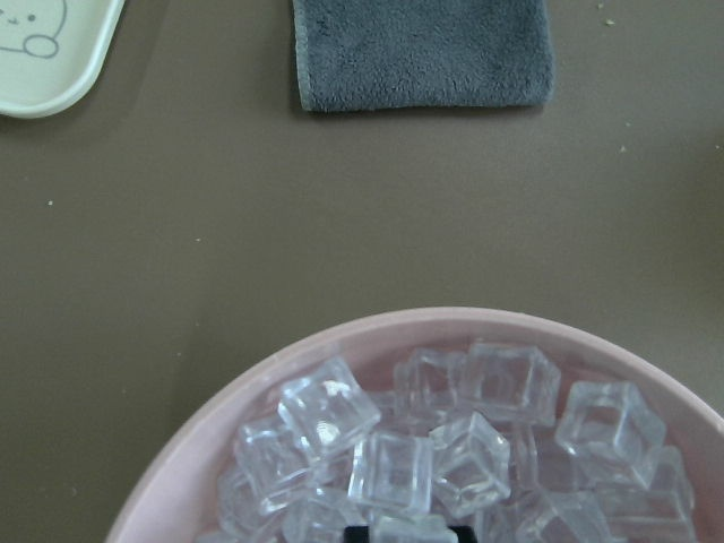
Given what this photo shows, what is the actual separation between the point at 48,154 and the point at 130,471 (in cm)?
15.8

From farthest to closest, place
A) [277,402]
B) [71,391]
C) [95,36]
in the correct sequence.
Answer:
[95,36]
[71,391]
[277,402]

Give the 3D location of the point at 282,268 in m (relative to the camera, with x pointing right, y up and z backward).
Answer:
(-0.038, 0.001, -0.248)

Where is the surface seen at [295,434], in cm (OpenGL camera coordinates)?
(-2.0, -5.0, -15.8)

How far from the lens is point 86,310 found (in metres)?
0.24

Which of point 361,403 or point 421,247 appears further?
point 421,247

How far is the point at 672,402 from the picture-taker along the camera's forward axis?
14.9 cm

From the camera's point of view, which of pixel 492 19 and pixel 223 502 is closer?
pixel 223 502

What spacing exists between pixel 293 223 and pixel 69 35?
0.504 feet

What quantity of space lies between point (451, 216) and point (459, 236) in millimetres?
11

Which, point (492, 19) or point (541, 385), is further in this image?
point (492, 19)

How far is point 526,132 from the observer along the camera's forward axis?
258 millimetres

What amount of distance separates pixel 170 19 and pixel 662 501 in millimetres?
298

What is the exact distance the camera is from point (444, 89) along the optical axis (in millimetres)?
249

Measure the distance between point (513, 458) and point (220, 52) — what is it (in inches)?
9.16

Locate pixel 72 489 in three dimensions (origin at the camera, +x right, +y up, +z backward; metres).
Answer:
(-0.129, -0.098, -0.232)

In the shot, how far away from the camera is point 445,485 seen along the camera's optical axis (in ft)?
0.53

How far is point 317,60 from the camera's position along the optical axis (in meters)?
0.25

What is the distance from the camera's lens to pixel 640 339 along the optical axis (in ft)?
0.79

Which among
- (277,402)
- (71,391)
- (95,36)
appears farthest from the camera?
(95,36)

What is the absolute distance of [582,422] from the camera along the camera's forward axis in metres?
0.16

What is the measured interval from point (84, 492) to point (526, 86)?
10.80 inches

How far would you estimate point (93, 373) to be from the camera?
24.0cm
